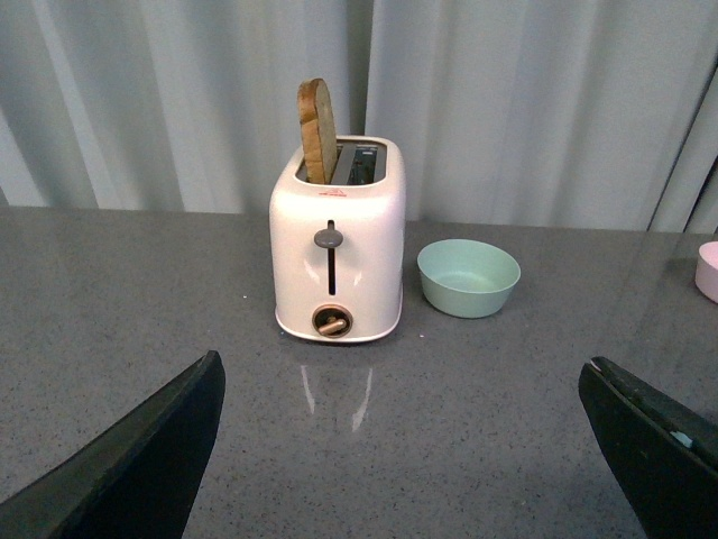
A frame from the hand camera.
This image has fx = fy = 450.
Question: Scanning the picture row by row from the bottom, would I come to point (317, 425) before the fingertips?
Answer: Yes.

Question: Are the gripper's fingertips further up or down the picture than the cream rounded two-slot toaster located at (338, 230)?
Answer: In the picture, the gripper's fingertips appear further down.

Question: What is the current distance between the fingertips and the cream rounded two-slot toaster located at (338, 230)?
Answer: Something like 28.5 cm.

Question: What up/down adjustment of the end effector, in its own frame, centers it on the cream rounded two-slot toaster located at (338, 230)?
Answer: Move 8.7 cm down.

